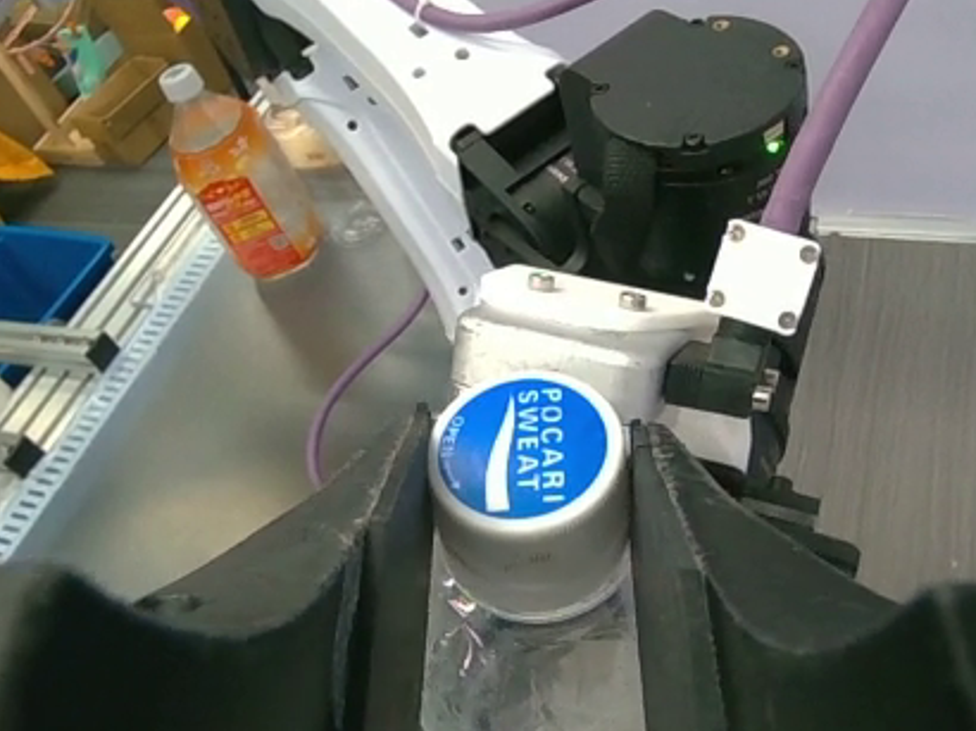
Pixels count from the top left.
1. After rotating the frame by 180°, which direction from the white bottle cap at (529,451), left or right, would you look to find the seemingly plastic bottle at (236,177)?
right
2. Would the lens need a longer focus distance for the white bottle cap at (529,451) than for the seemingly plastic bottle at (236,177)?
no
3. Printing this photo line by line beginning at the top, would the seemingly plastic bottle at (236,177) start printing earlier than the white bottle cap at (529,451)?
yes
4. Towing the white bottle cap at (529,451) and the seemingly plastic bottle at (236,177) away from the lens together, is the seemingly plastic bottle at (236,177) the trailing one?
no
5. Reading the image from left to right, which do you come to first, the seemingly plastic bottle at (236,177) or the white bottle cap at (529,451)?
the seemingly plastic bottle
